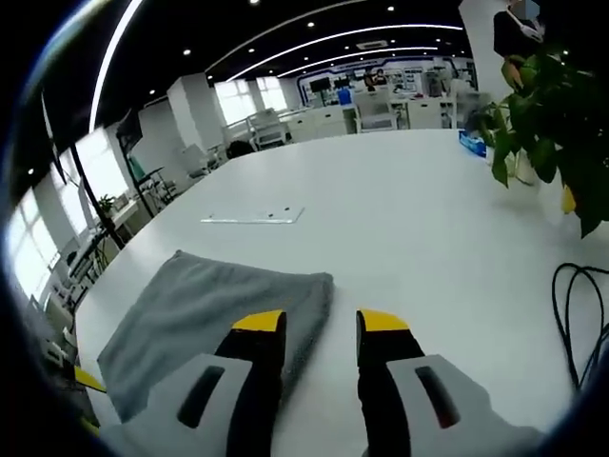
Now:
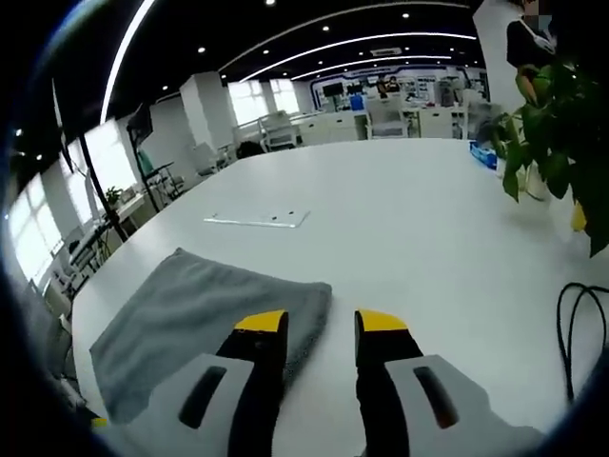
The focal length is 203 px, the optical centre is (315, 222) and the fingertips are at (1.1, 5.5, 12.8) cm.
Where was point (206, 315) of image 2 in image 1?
[211, 315]
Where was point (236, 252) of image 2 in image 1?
[238, 251]
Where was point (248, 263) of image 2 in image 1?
[249, 260]
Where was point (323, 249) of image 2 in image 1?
[322, 243]
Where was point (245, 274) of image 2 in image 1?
[248, 271]
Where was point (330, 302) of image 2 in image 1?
[332, 293]
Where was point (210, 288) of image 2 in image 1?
[214, 287]
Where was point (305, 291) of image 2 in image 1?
[309, 283]
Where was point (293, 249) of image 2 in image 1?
[293, 244]
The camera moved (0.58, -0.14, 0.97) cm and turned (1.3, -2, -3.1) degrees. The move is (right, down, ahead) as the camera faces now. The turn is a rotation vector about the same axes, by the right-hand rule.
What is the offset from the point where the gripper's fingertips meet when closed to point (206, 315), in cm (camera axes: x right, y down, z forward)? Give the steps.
In image 1: (211, 315)
Lens distortion: too large to triangulate
Estimated depth ≈ 21.2 cm
Right of the camera ≈ -13.8 cm
Down from the camera ≈ 11.8 cm
Offset = (right, down, depth) - fingertips = (-13.8, 11.8, 21.2) - (1.1, 5.5, 12.8) = (-14.9, 6.3, 8.4) cm
Would closing now pinch that exact spot? no
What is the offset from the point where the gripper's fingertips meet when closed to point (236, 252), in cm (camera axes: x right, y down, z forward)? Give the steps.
In image 1: (238, 251)
Lens distortion: small
With the camera's turn undone = (238, 251) rotated by (-1.3, 2, 3.1) degrees = (244, 251)
Disparity in x = 244 - 236 = 8 px, too small to triangulate
Estimated depth ≈ 31.8 cm
Right of the camera ≈ -13.1 cm
Down from the camera ≈ 5.0 cm
Offset = (right, down, depth) - fingertips = (-13.1, 5.0, 31.8) - (1.1, 5.5, 12.8) = (-14.2, -0.5, 19.0) cm
Would closing now pinch that exact spot? no
